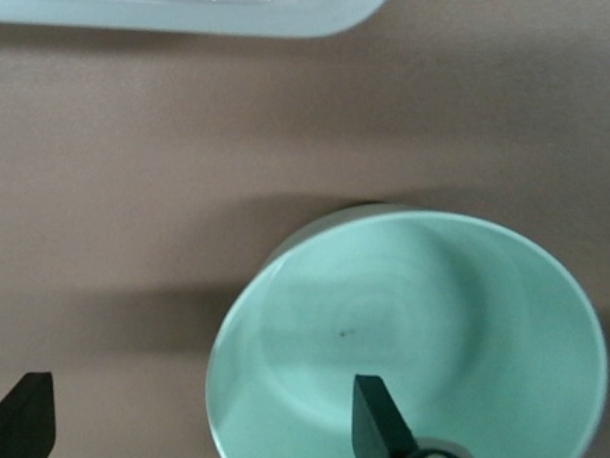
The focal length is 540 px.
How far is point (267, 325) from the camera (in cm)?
20.5
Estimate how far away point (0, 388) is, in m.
0.218
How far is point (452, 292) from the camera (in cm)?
20.0
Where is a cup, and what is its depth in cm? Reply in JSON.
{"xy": [479, 331], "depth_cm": 20.2}
